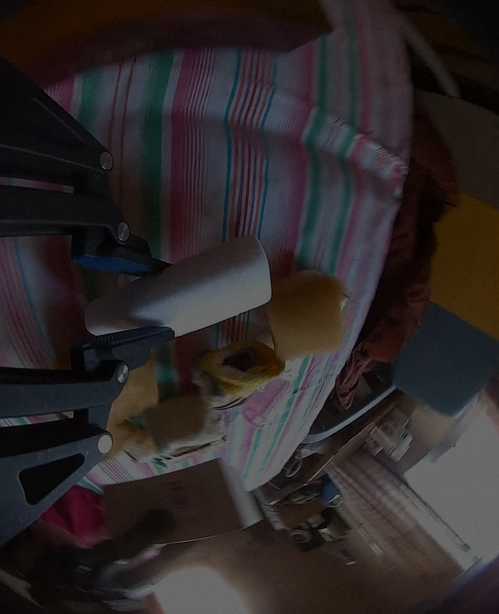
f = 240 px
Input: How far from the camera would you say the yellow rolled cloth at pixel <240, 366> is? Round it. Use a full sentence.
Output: The yellow rolled cloth at pixel <240, 366> sits 18 centimetres from the camera.
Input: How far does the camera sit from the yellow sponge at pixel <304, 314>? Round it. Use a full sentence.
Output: In this image, the depth of the yellow sponge at pixel <304, 314> is roughly 16 centimetres.
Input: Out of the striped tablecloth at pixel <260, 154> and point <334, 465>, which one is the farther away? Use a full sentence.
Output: Between the striped tablecloth at pixel <260, 154> and point <334, 465>, the more distant from the lens is point <334, 465>.
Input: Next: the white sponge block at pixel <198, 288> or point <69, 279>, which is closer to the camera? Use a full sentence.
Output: In this photo, of the white sponge block at pixel <198, 288> and point <69, 279>, the one closer to the camera is the white sponge block at pixel <198, 288>.
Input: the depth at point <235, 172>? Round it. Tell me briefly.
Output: Measured from the camera, point <235, 172> is 15 centimetres away.
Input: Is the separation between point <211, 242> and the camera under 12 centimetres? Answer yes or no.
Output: no
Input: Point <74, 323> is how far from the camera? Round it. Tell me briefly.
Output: The distance between the lens and point <74, 323> is 14 centimetres.
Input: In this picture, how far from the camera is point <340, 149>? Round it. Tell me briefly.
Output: The camera sees point <340, 149> at a depth of 18 centimetres.
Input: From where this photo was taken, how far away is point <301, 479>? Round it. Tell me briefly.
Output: Along the camera's viewing axis, point <301, 479> is 131 centimetres out.
